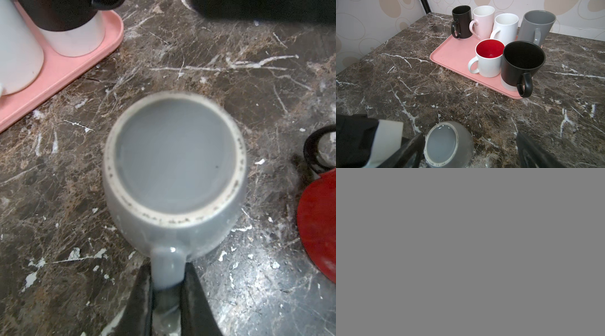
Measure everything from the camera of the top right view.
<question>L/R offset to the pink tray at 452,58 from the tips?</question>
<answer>Roughly 7.0 centimeters left.</answer>
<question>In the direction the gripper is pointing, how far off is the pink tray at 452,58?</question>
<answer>About 32.4 centimeters, forward only.</answer>
